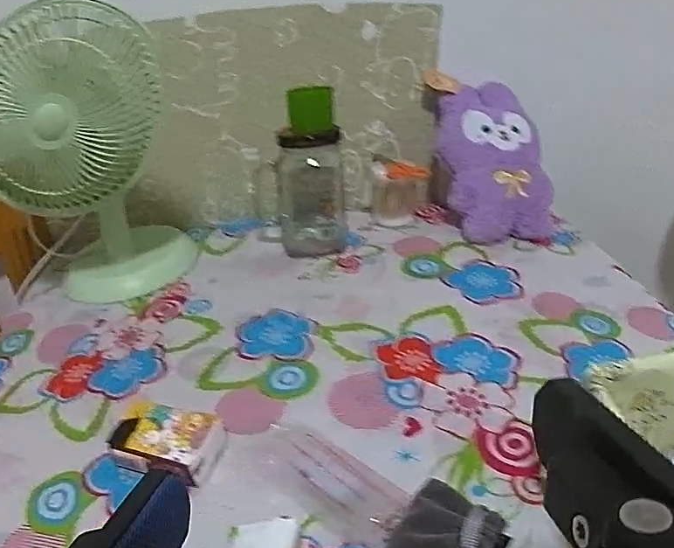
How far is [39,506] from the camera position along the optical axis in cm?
30.7

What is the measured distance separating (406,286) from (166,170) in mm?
367

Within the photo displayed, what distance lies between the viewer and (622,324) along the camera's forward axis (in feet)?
1.493

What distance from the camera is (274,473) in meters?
0.333

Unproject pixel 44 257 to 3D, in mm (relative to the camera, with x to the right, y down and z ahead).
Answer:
(-402, -30, 660)

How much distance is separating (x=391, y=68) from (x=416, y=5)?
9.2cm

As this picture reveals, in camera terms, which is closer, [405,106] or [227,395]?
[227,395]

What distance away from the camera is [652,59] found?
686mm

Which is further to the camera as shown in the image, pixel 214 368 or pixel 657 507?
pixel 214 368

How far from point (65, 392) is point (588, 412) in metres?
0.447

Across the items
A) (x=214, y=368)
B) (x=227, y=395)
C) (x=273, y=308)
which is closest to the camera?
(x=227, y=395)

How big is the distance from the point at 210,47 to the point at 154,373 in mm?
414

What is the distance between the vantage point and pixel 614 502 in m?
0.064

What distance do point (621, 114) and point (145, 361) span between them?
2.424ft

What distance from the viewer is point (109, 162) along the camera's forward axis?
0.465 m

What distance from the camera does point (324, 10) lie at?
0.625 m

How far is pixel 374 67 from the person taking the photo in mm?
666

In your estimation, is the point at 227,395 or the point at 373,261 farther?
the point at 373,261

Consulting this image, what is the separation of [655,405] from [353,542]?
19.1cm

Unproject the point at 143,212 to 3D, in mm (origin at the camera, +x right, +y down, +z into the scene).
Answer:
(-268, -87, 709)

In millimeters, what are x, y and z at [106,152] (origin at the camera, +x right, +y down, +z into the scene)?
(-215, -114, 458)

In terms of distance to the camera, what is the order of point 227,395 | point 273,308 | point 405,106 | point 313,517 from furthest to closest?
1. point 405,106
2. point 273,308
3. point 227,395
4. point 313,517

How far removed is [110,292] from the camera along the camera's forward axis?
0.557 m
